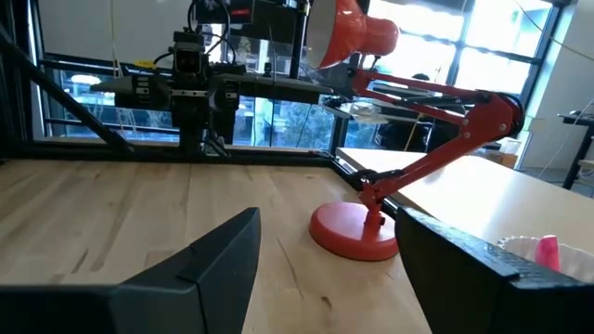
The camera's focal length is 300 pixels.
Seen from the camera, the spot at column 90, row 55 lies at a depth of 96.6 in.
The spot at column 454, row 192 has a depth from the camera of 31.8 in.
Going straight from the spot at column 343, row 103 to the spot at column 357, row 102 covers 7.3 in.
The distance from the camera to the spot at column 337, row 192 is 26.2 in.
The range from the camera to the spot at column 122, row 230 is 16.6 in.
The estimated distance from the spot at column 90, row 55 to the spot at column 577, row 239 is 124.0 in.
